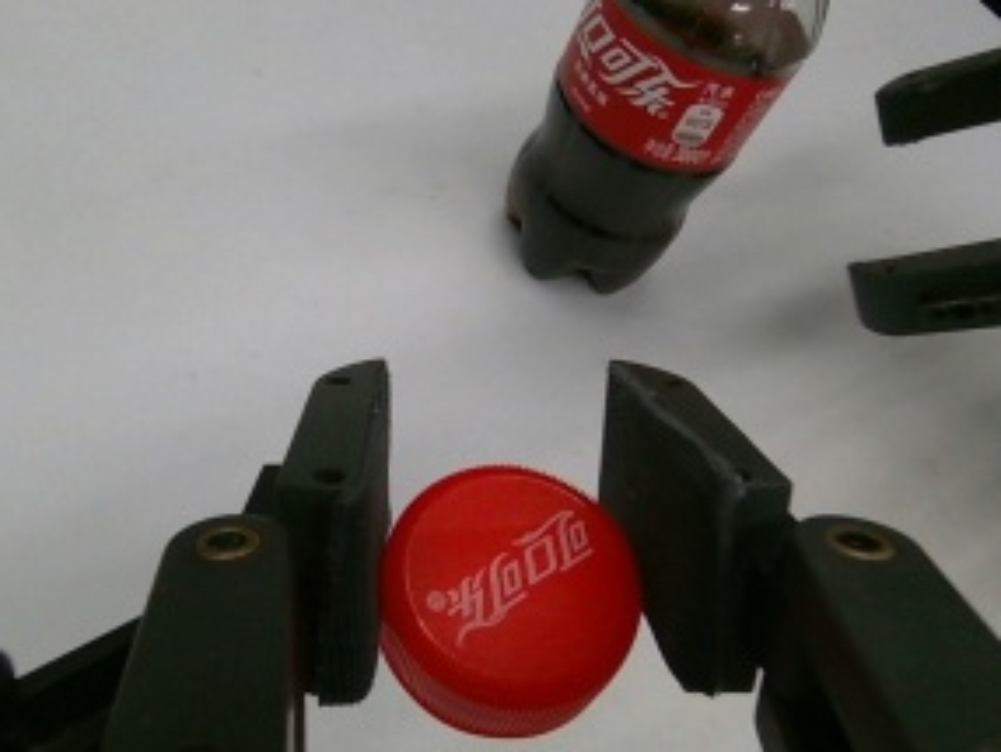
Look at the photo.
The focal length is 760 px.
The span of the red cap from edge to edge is three centimetres.
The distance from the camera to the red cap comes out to nine centimetres.
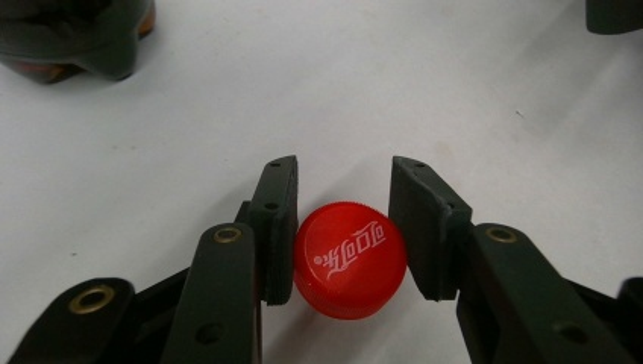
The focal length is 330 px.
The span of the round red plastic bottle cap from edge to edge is three centimetres.
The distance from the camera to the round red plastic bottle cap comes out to nine centimetres.
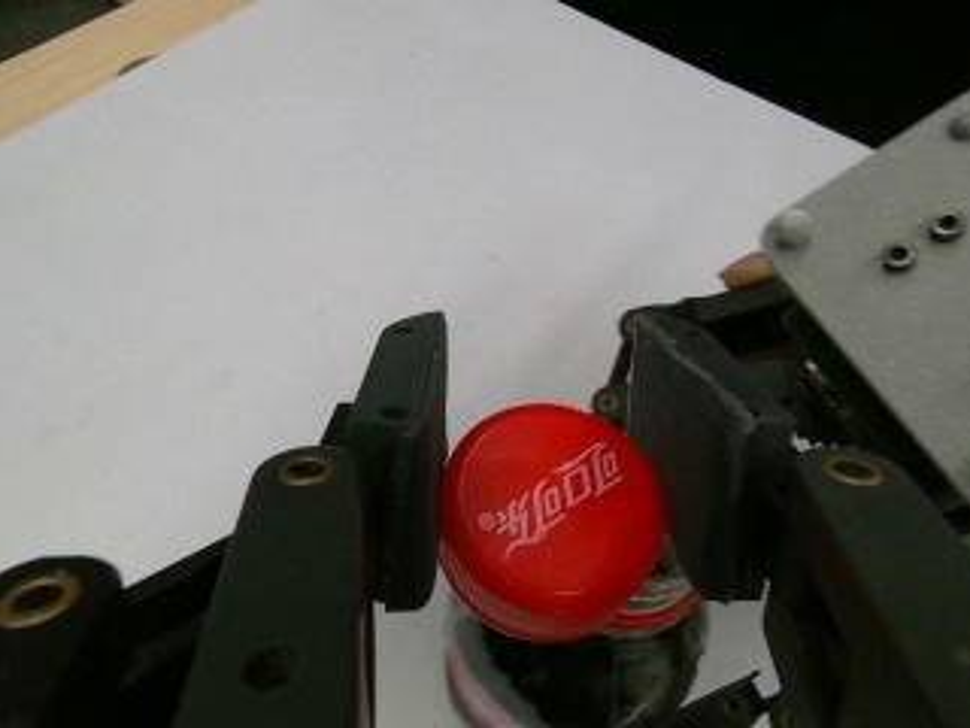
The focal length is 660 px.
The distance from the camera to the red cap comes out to nine centimetres.
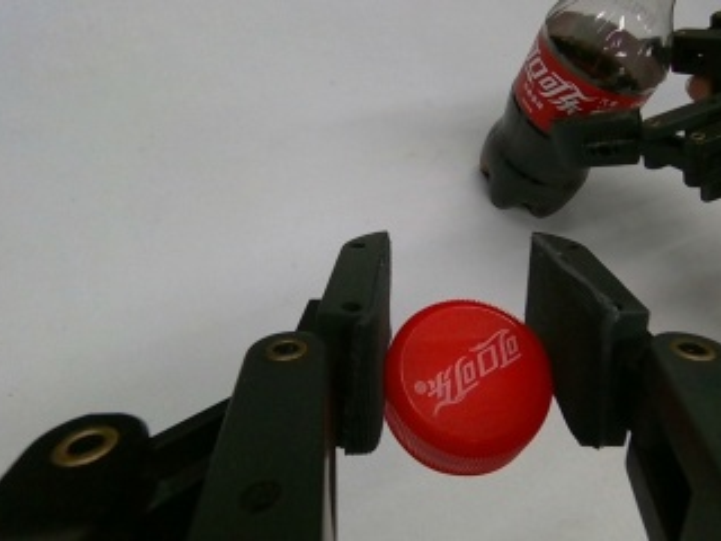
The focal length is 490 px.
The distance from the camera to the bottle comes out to twenty-three centimetres.
